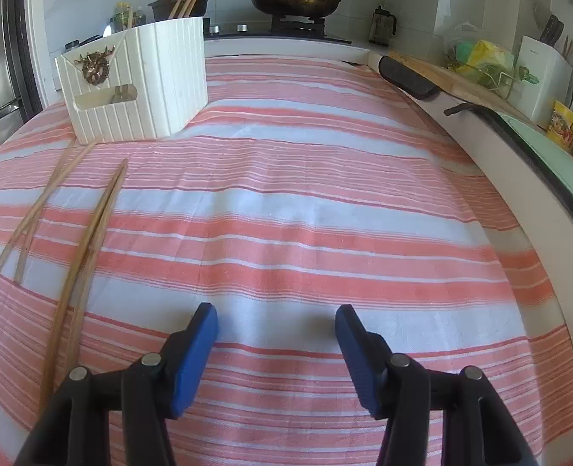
further back: pixel (75, 87) or pixel (201, 31) ... pixel (201, 31)
further back: pixel (372, 23) or pixel (153, 342) ... pixel (372, 23)
further back: pixel (350, 275) or pixel (411, 61) ... pixel (411, 61)
